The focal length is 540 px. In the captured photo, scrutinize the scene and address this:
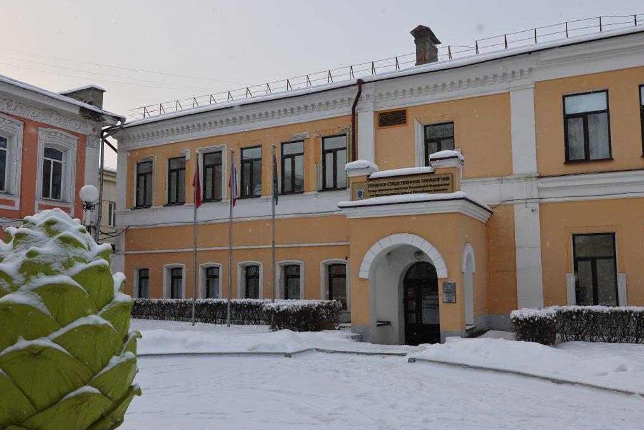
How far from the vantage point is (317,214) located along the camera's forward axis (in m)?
18.8

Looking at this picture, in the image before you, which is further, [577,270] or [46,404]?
[577,270]

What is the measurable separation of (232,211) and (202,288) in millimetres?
3203

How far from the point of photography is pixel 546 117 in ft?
52.2

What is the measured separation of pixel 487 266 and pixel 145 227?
45.2 ft

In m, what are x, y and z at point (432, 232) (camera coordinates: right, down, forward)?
(2.70, 0.42, 13.22)

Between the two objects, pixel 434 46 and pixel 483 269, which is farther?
pixel 434 46

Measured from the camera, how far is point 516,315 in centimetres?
1229

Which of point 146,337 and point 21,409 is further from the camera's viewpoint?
point 146,337

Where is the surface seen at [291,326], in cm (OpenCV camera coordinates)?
(-85, 308, 1488)

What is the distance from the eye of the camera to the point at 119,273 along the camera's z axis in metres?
4.38

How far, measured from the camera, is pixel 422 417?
6232 millimetres

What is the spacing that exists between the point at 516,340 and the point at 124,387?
10719 mm

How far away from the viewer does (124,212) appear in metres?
22.9

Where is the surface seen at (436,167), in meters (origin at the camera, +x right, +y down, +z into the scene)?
(2.88, -1.20, 13.63)

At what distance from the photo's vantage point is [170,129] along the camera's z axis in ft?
72.9

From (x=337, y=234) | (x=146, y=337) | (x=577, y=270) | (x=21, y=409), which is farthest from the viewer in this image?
(x=337, y=234)

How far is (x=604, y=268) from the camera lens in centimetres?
1484

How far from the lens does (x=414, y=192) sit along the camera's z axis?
13.9 m

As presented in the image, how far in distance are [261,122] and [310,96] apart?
2.29m

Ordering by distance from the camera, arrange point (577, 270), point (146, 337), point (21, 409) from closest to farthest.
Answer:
point (21, 409) → point (146, 337) → point (577, 270)

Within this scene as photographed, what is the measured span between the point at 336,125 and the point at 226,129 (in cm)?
471

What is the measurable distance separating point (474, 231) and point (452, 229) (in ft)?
6.08
